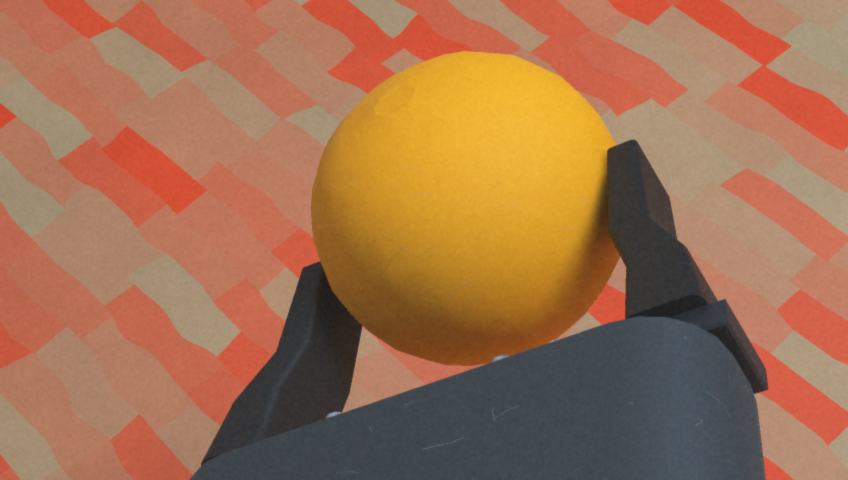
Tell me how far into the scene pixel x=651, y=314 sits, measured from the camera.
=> From the lens, pixel x=651, y=314 is about 24.2 centimeters away.
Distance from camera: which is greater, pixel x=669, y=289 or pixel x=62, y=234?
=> For pixel x=669, y=289 versus pixel x=62, y=234, the deeper object is pixel x=62, y=234.
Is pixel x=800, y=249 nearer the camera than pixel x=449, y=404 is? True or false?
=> False.
